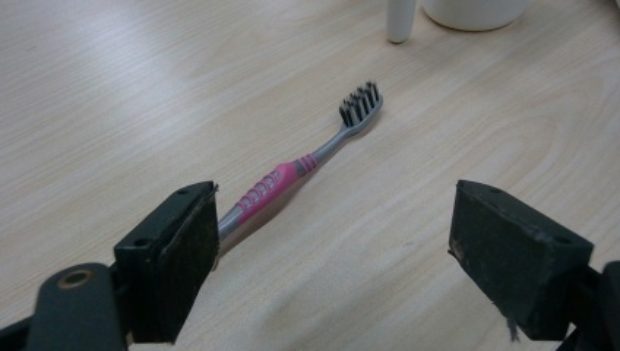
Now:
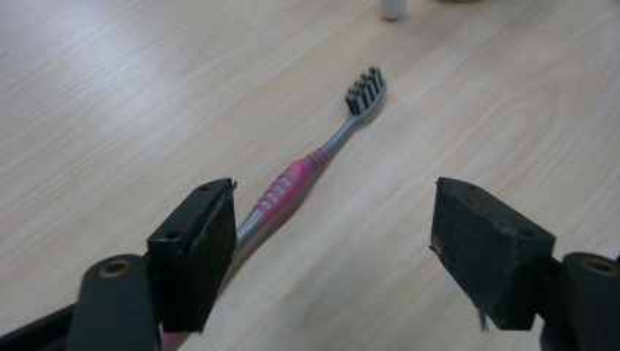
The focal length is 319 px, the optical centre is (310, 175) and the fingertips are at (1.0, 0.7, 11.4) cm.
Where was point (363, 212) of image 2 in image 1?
[345, 221]
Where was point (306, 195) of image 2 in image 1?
[290, 199]
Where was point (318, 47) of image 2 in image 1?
[322, 62]
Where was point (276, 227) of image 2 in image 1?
[256, 227]
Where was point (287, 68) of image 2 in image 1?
[290, 79]
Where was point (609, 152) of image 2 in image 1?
[604, 184]
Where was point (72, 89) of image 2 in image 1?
[85, 83]
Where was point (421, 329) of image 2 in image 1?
out of view
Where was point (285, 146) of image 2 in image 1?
[276, 151]
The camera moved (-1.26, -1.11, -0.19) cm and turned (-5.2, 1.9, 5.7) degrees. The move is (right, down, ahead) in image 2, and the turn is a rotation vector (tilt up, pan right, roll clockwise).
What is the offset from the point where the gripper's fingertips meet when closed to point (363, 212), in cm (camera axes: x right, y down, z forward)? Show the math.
In image 1: (345, 221)
Lens distortion: small
With the camera's turn undone = (345, 221) rotated by (5.2, -1.9, -5.7) degrees = (337, 189)
Parallax in x = 337 - 363 = -26 px
Pixels from centre = 337 - 310 = 27 px
Depth = (focal length × move right - pixels from centre × move ahead) / parallax = (319 × (-1.26) - 27 × (-0.19)) / (-26) = (-401.94 - (-5.13)) / (-26) = -396.81 / (-26) = 15.3 cm
Right of the camera = (x - centre x) × depth / focal length = (363 - 310) × 15.3 / 319 = 2.5 cm
Down from the camera = (y - centre y) × depth / focal length = (212 - 175) × 15.3 / 319 = 1.8 cm
Offset = (right, down, depth) - fingertips = (2.5, 1.8, 15.3) - (1.0, 0.7, 11.4) = (1.5, 1.1, 3.9) cm
Between the fingers? no
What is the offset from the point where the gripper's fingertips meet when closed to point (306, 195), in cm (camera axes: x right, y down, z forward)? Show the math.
In image 1: (290, 199)
Lens distortion: small
With the camera's turn undone = (290, 199) rotated by (5.2, -1.9, -5.7) degrees = (280, 172)
Parallax in x = 280 - 306 = -26 px
Pixels from centre = 280 - 310 = -30 px
Depth = (focal length × move right - pixels from centre × move ahead) / parallax = (319 × (-1.26) - (-30) × (-0.19)) / (-26) = (-401.94 - 5.7) / (-26) = -407.64 / (-26) = 15.7 cm
Right of the camera = (x - centre x) × depth / focal length = (306 - 310) × 15.7 / 319 = -0.2 cm
Down from the camera = (y - centre y) × depth / focal length = (195 - 175) × 15.7 / 319 = 1.0 cm
Offset = (right, down, depth) - fingertips = (-0.2, 1.0, 15.7) - (1.0, 0.7, 11.4) = (-1.2, 0.3, 4.3) cm
Between the fingers? no
